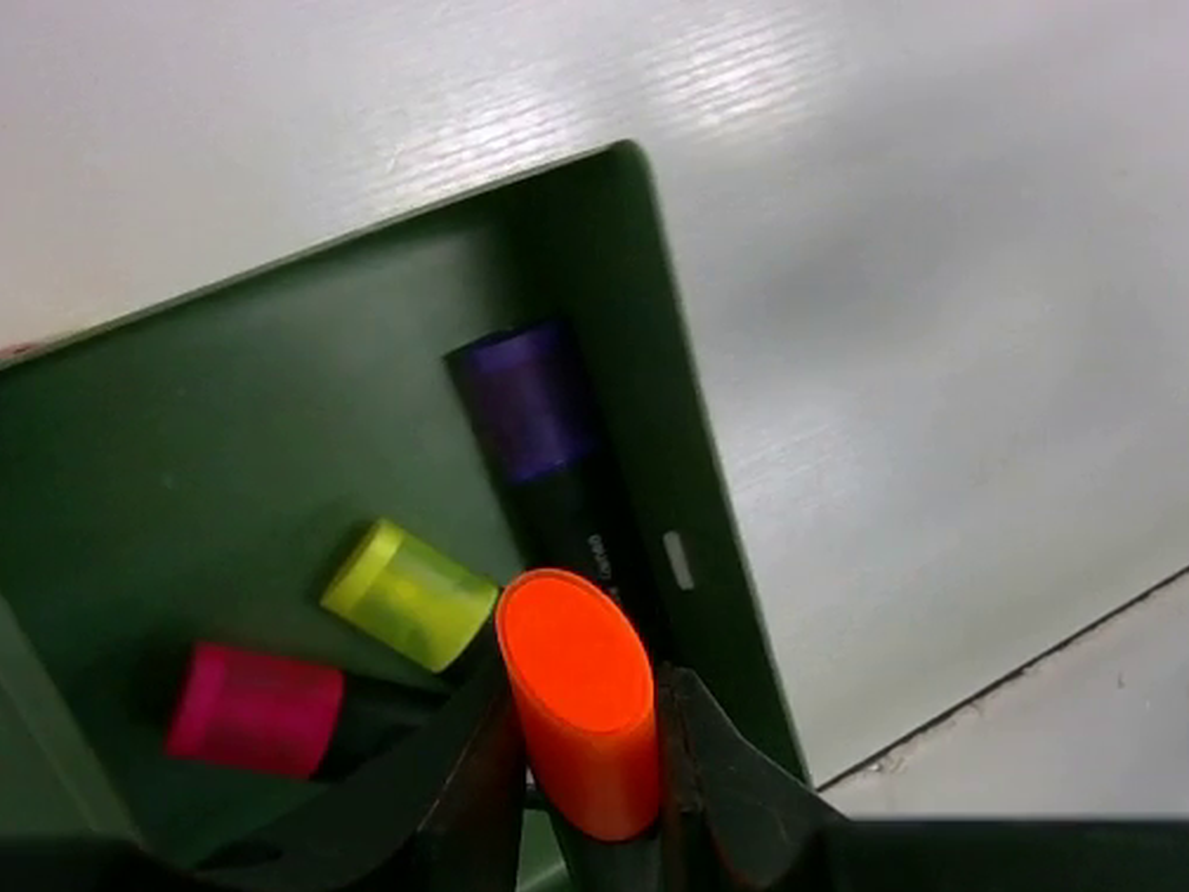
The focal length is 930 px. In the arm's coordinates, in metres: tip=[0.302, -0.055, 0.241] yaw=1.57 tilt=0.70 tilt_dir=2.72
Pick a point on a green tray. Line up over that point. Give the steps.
Green tray: at (135, 489)
Going straight down, the gripper lands at: (487, 562)
Offset right in the picture ≈ -0.075 m
Offset up in the picture ≈ 0.023 m
Picture right, in the arm's axes = (cos(yaw), sin(yaw)) = (cos(1.57), sin(1.57)) = (0.001, 1.000)
Picture up, in the arm's axes = (-sin(yaw), cos(yaw)) = (-1.000, 0.001)
Move = offset right × picture right + offset up × picture up = -0.075 × (0.001, 1.000) + 0.023 × (-1.000, 0.001) = (-0.023, -0.075) m
Goal = tip + move = (0.302, -0.055) + (-0.023, -0.075) = (0.279, -0.130) m
Distance to move = √((-0.023)² + (-0.075)²) = 0.078 m
Lined up before moving (within 0.02 m)? 0.078 ≥ 0.02, so no
